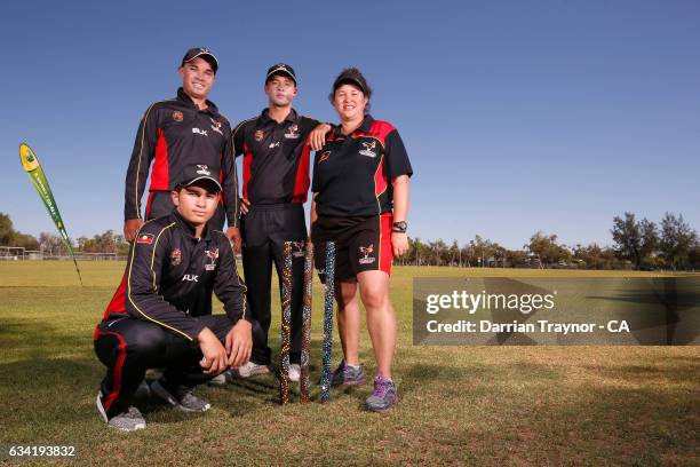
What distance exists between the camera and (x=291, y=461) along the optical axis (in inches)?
127

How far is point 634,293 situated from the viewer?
869 inches

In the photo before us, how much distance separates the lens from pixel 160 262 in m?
3.90

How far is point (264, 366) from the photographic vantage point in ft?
19.2

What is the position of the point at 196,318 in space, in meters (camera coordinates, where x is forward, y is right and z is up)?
(3.96, -1.08, -0.60)

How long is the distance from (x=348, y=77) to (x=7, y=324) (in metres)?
8.50

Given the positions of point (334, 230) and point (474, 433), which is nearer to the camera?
point (474, 433)

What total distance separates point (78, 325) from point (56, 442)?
7146 millimetres

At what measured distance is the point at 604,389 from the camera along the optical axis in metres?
5.37

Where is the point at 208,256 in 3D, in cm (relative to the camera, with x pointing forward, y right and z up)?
(421, -105, -17)

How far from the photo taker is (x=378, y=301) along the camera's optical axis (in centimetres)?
464

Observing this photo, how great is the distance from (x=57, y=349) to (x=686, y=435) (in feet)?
23.2

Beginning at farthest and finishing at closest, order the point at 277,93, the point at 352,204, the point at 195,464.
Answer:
the point at 277,93 > the point at 352,204 > the point at 195,464

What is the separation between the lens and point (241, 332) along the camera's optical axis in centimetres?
395

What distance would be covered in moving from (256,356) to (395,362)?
1756 mm

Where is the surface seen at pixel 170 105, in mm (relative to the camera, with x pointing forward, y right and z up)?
(5301, -1679, 1196)

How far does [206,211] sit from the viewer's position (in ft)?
13.5

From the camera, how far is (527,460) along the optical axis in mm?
3346

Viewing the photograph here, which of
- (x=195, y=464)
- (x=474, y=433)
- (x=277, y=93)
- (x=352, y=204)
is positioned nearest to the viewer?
(x=195, y=464)

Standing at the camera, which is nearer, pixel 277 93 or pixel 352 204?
pixel 352 204

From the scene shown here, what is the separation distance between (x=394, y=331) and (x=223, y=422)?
5.03ft

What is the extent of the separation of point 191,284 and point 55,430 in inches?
51.2
